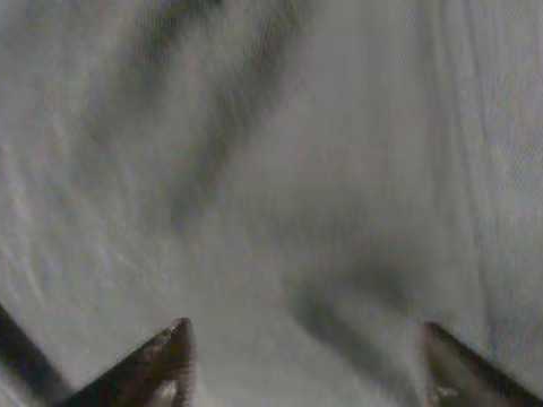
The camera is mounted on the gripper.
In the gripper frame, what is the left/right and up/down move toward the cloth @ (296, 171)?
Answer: left 0.004 m; up 0.035 m
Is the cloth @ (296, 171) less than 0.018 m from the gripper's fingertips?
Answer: no
